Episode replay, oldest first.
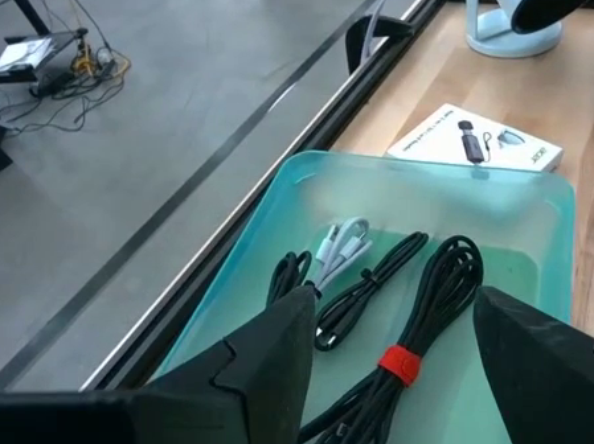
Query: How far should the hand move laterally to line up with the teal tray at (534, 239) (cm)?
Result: 11.3 cm right
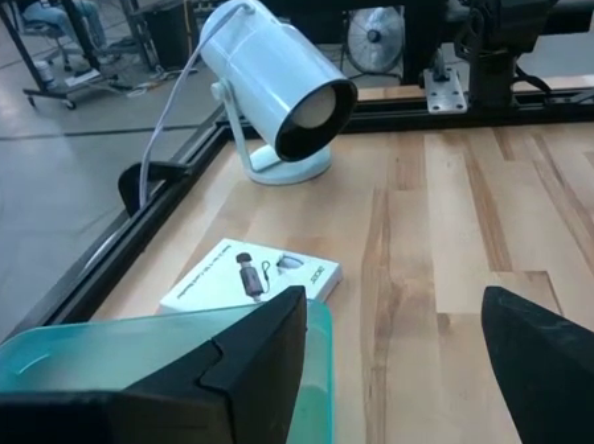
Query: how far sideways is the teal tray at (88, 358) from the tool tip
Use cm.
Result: 17.0 cm left
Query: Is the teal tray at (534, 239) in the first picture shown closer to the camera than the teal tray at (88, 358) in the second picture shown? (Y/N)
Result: N
